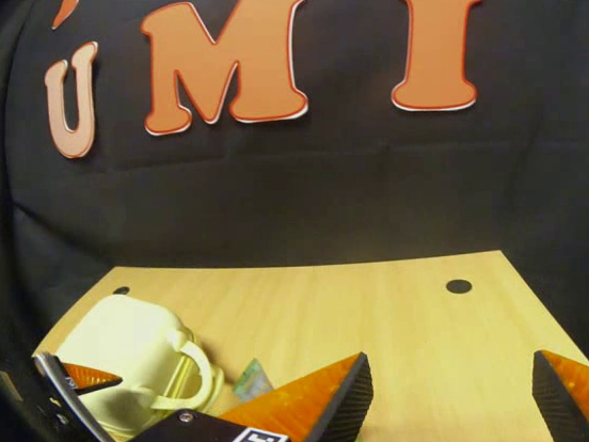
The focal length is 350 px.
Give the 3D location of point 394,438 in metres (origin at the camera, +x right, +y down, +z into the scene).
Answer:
(0.088, 0.309, 0.343)

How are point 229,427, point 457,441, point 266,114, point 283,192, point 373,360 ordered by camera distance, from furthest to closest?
1. point 283,192
2. point 266,114
3. point 373,360
4. point 457,441
5. point 229,427

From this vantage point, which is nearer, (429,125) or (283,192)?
(429,125)

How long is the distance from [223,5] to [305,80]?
26.7 cm

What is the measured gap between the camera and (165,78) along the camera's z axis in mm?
658

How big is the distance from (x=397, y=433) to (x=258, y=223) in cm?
56.5

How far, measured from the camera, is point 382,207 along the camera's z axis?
28.44 inches

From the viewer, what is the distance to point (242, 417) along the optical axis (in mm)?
104

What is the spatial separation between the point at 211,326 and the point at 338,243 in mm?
355

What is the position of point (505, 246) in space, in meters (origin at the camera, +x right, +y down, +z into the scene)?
(0.502, 0.075, 0.717)

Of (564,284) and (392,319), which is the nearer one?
(392,319)

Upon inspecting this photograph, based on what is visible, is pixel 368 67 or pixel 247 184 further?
pixel 247 184

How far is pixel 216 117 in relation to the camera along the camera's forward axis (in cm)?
68.2

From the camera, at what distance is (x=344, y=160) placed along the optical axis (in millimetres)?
683

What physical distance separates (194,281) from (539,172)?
884mm

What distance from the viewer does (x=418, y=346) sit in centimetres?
49.5

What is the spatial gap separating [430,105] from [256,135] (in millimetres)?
354

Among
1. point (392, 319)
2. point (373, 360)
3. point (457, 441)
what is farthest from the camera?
point (392, 319)

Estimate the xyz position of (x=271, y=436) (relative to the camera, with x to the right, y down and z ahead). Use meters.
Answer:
(-0.015, 0.070, 0.085)

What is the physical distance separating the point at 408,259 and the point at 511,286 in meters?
0.256

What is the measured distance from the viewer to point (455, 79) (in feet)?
1.837

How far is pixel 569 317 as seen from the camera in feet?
2.268

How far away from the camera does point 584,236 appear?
601 mm
